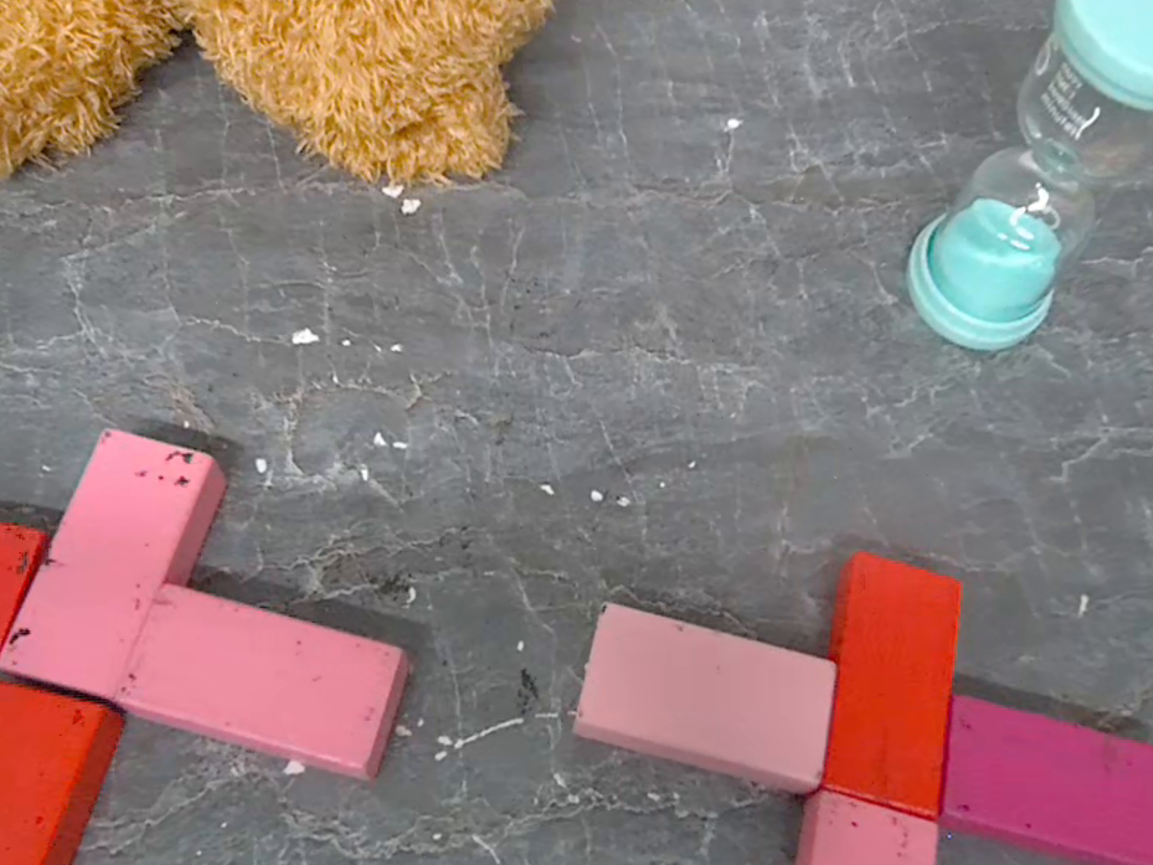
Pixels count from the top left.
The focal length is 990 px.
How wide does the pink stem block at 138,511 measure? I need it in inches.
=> 1
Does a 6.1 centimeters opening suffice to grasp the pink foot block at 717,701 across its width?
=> Yes
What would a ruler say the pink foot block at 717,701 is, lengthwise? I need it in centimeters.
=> 6
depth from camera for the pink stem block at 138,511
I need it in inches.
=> 9
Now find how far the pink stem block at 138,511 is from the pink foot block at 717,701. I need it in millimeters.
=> 147
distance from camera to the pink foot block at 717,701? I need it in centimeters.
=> 24
